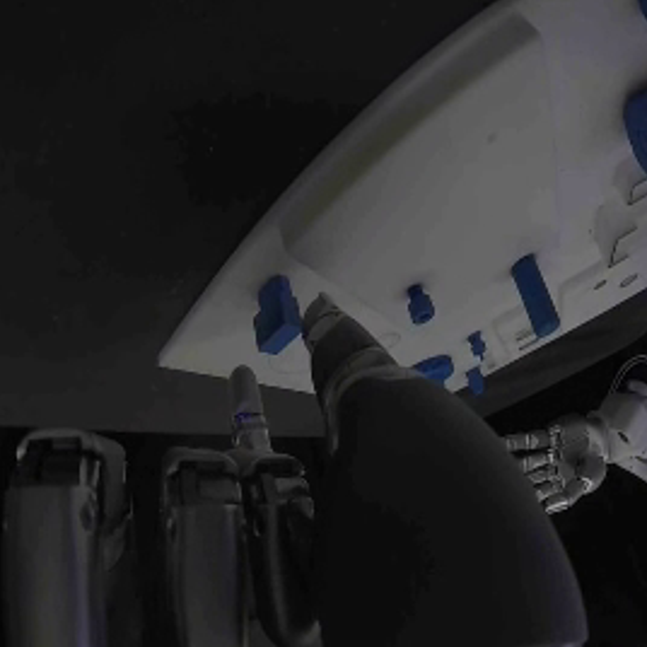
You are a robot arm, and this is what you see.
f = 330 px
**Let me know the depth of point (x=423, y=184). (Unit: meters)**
0.117 meters

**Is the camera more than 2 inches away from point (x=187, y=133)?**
yep

